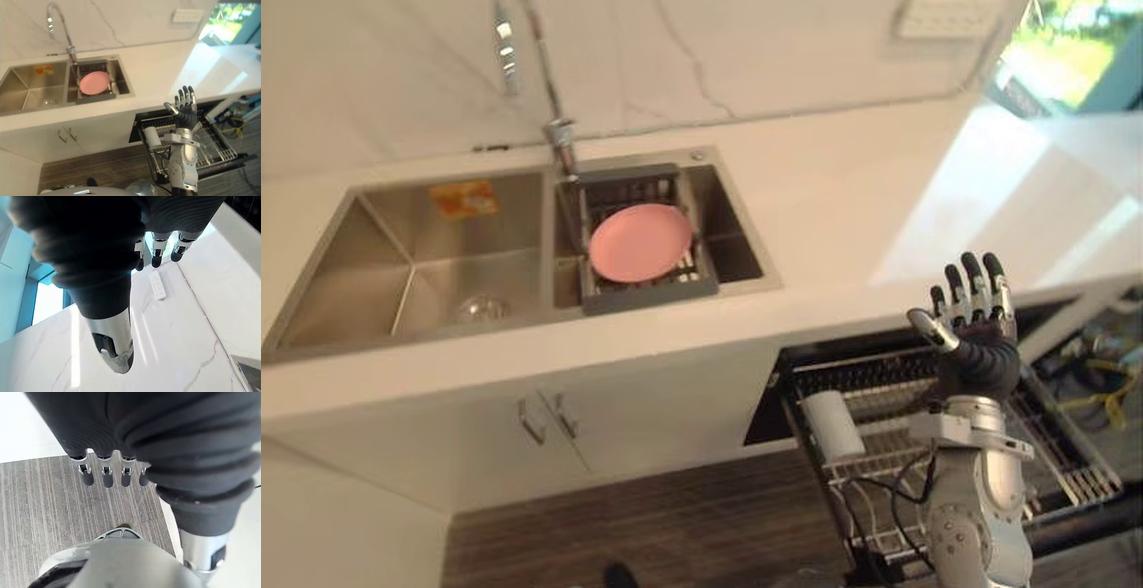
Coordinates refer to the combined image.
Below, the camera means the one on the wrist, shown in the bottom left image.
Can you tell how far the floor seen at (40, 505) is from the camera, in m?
The camera is 0.471 m from the floor seen at (40, 505).

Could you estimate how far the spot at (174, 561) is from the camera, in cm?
Looks like 7.8 cm.

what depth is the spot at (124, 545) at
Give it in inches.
3.5 in.

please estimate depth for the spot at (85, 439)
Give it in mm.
Estimated at 82 mm.

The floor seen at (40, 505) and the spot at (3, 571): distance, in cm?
That's roughly 24.8 cm.

